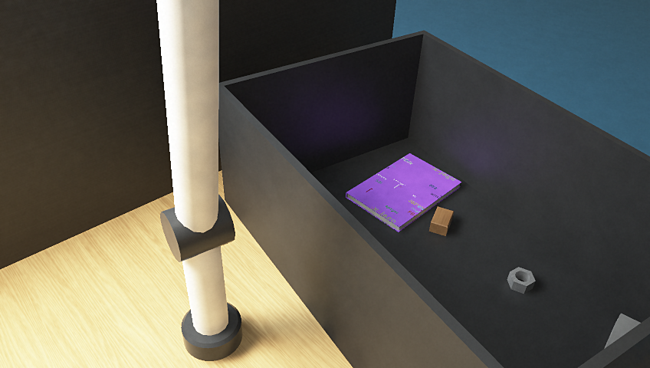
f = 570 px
The book near (403, 192) is farther from the camera than pixel (131, 0) by 0.21 metres.
The vector from pixel (635, 300) to pixel (375, 96) has a length of 0.51 metres.
In camera coordinates, the nut near (522, 276) has a depth of 0.84 metres.
By my estimate, pixel (188, 234) is 0.59 metres from the camera.
